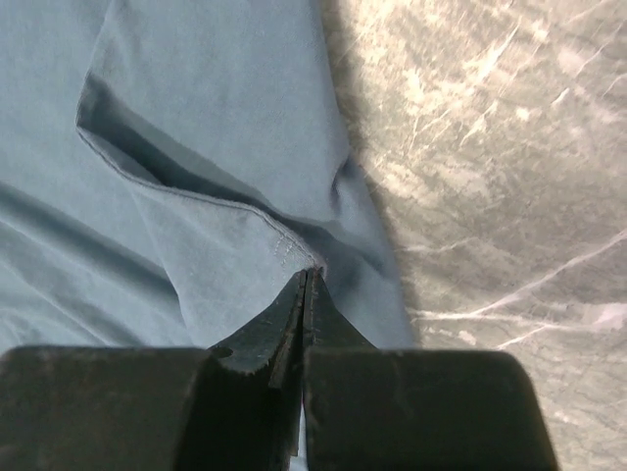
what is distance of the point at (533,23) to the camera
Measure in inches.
Close to 4.5 in.

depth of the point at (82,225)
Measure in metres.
The point at (82,225) sits about 0.236 m away.

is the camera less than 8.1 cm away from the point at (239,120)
no

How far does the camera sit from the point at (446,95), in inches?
Approximately 5.2 in.

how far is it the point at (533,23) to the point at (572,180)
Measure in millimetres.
Best guess: 53 mm.

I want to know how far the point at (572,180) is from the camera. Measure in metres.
Close to 0.131 m.

